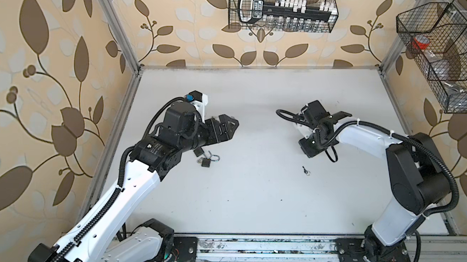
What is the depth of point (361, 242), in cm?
76.2
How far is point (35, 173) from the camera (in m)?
0.684
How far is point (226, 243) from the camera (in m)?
0.771
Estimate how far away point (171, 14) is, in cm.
105.2
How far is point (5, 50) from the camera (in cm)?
59.6
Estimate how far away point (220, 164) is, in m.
0.936
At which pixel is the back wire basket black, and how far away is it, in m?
(259, 1), 0.840 m
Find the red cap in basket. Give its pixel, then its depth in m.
(419, 40), 0.891 m
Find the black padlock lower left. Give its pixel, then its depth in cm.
(206, 162), 92.5 cm
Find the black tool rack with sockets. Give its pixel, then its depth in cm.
(288, 13), 84.5 cm
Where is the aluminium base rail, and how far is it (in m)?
(245, 252), 0.761 m
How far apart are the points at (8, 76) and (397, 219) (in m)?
0.943
